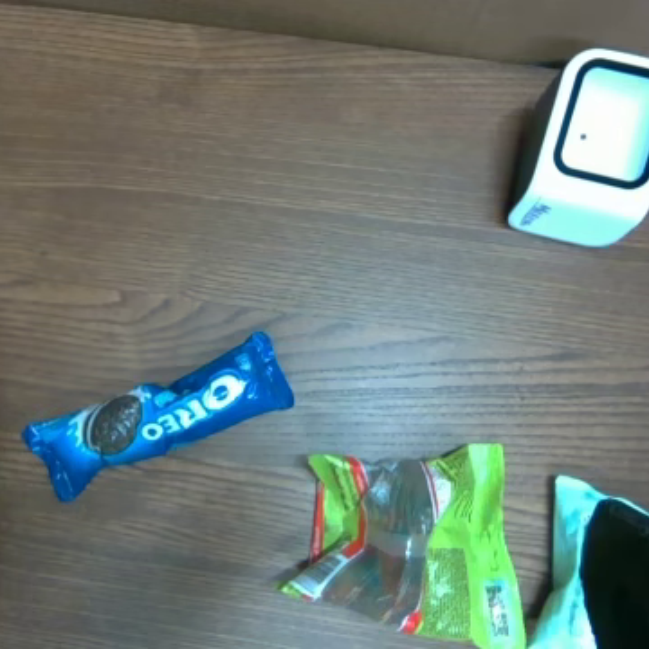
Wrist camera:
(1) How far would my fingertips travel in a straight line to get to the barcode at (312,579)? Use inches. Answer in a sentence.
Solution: From the end effector fingertips to the barcode at (312,579) it is 13.1 in.
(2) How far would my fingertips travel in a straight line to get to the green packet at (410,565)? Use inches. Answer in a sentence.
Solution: From the end effector fingertips to the green packet at (410,565) it is 12.7 in.
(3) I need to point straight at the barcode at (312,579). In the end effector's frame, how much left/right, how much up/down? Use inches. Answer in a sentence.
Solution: To center the barcode at (312,579) on the tool axis, the gripper moves 1.3 in right and 10.0 in down.
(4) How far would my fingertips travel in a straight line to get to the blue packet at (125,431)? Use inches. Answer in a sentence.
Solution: From the end effector fingertips to the blue packet at (125,431) it is 13.5 in.
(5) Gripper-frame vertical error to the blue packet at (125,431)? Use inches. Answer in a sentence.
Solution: The gripper's vertical error to the blue packet at (125,431), expressed in its own frame, is 7.1 in down.
